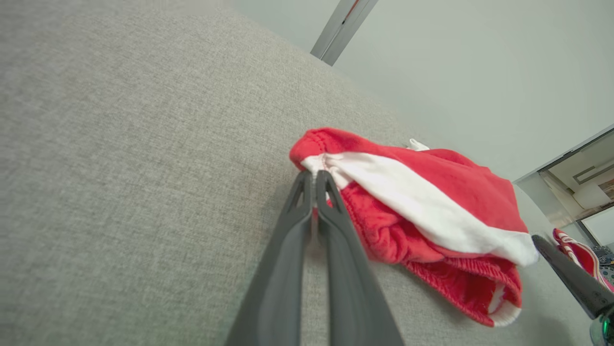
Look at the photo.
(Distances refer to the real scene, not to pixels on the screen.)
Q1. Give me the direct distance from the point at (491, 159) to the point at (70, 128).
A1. 113.3 centimeters.

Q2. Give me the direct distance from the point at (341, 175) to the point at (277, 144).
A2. 7.1 centimeters.

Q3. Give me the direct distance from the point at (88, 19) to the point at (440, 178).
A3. 25.2 centimeters.

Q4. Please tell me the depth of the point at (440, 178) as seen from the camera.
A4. 14.2 centimeters.

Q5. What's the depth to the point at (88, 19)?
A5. 14.9 centimeters.

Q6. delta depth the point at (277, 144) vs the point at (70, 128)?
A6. 6.3 centimeters.

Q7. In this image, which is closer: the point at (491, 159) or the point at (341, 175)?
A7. The point at (341, 175).

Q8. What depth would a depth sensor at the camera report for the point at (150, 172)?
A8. 11.2 centimeters.

